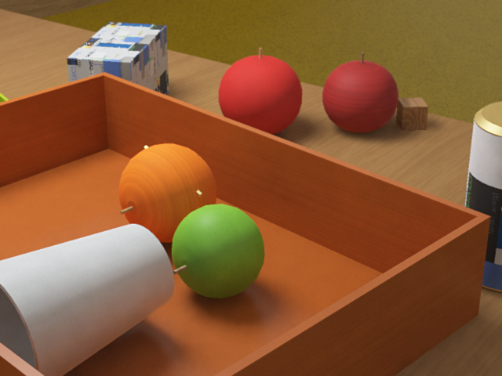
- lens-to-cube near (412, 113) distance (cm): 91.7
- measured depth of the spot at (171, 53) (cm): 114.3
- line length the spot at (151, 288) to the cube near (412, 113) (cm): 42.8
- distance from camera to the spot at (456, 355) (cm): 59.3
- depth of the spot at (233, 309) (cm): 63.5
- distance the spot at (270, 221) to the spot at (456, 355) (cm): 20.7
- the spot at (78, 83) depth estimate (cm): 82.8
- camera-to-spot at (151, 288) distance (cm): 57.3
